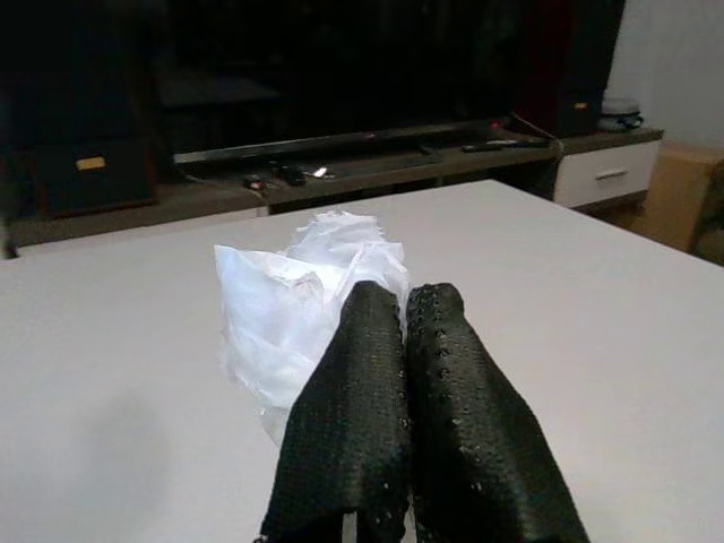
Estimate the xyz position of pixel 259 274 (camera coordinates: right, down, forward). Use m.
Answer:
(-0.026, 0.002, 0.117)

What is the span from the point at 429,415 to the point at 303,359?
0.050 metres

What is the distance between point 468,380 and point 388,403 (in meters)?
0.012

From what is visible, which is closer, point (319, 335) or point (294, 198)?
point (319, 335)

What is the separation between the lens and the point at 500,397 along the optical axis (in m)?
0.063

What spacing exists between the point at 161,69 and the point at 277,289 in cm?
103.1

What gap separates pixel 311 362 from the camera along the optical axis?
0.351 feet

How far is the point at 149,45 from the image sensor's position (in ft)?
3.074

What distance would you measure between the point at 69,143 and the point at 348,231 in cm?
93.9

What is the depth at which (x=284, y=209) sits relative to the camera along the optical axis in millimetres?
1062

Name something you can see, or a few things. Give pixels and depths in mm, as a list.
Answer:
- crumpled white wrapper [295, 295]: 113 mm

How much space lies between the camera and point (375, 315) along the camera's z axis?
7.9 centimetres

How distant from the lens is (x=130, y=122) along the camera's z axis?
883 mm

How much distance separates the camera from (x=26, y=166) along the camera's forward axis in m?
0.858

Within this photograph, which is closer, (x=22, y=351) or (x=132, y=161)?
(x=22, y=351)

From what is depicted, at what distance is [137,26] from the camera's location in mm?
916

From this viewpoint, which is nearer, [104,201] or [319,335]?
[319,335]

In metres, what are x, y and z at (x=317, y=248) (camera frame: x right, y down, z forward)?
(-0.013, -0.005, 0.131)
